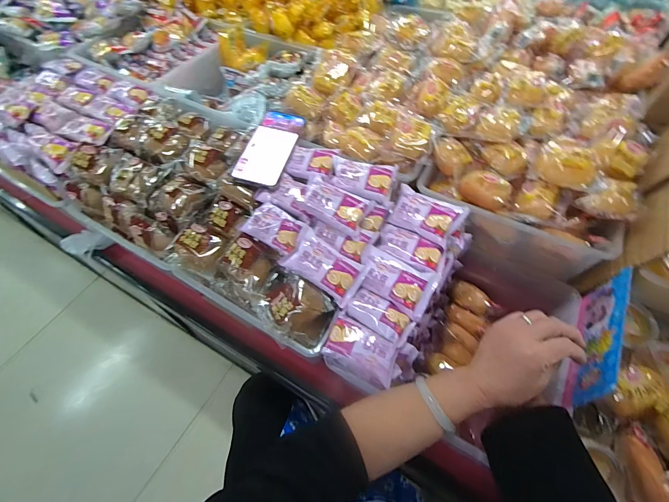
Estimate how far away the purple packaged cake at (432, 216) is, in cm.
49.6
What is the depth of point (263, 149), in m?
0.566
